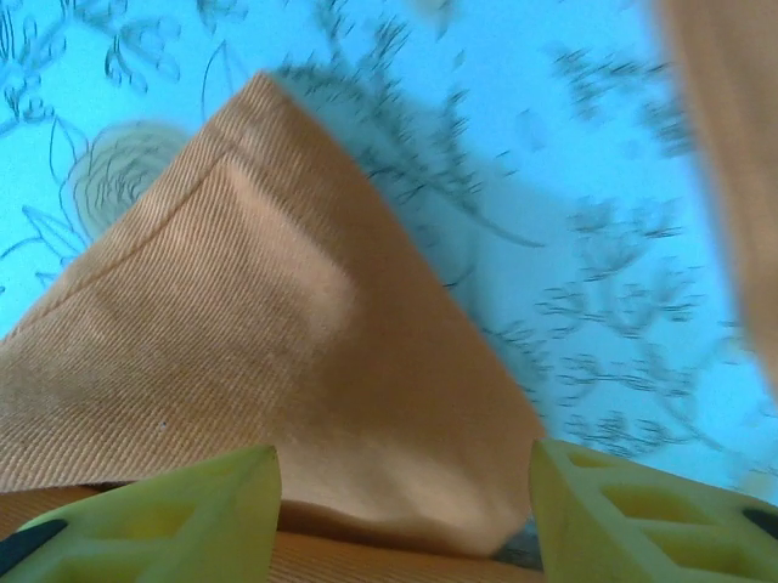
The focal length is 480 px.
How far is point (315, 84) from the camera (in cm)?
12.4
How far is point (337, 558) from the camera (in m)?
0.13
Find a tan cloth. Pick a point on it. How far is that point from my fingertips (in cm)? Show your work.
Where the fingertips would meet: pixel (402, 465), depth ≈ 9.4 cm
Tan cloth: pixel (258, 306), depth ≈ 11.7 cm
Forward = object depth - fingertip depth = 11.7 - 9.4 = 2.3 cm
Right of the fingertips ≈ -3.5 cm
Down from the fingertips ≈ -3.1 cm
Straight-line distance = √(forward² + right² + down²) = √(2.3² + (-3.5)² + (-3.1)²) = 5.2 cm
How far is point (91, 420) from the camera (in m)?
0.10
